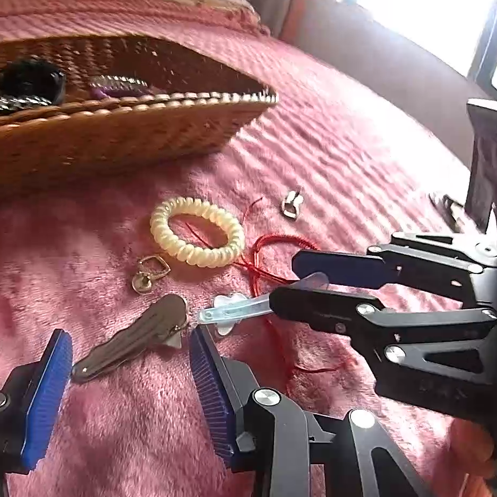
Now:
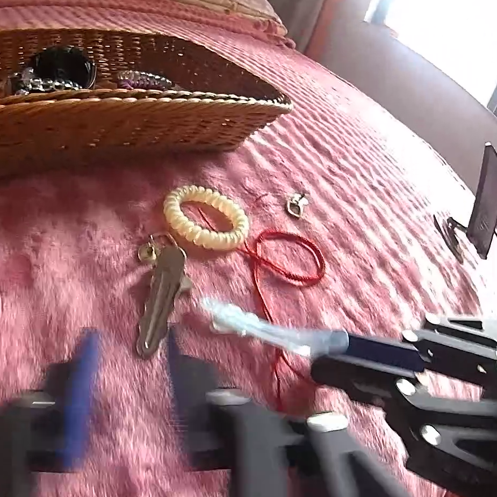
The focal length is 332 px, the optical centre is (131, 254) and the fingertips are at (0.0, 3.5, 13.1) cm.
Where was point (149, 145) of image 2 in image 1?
[128, 156]
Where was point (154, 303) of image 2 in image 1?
[147, 338]
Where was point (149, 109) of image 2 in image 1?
[124, 119]
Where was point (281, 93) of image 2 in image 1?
[263, 86]
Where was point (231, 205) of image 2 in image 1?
[223, 214]
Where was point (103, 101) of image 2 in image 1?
[72, 118]
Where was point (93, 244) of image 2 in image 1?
[76, 278]
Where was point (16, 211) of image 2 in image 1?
out of view
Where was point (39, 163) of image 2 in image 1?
[10, 191]
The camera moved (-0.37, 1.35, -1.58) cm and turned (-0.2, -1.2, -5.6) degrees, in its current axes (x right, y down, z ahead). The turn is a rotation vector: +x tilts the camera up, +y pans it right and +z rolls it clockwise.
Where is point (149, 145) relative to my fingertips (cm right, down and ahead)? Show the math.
Same point in image 1: (128, 156)
Lens distortion: too large to triangulate
Estimated depth ≈ 22.0 cm
Right of the camera ≈ 1.2 cm
Down from the camera ≈ -7.5 cm
From the fingertips = (right, down, depth) − fingertips = (1.2, -7.5, 22.0) − (0.0, 3.5, 13.1) = (1.2, -11.0, 8.9) cm
Between the fingers? no
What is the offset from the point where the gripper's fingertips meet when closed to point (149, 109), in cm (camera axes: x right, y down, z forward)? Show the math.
Same point in image 1: (124, 119)
Lens distortion: too large to triangulate
Estimated depth ≈ 17.3 cm
Right of the camera ≈ 1.0 cm
Down from the camera ≈ -8.1 cm
From the fingertips = (right, down, depth) − fingertips = (1.0, -8.1, 17.3) − (0.0, 3.5, 13.1) = (1.0, -11.6, 4.2) cm
Between the fingers? no
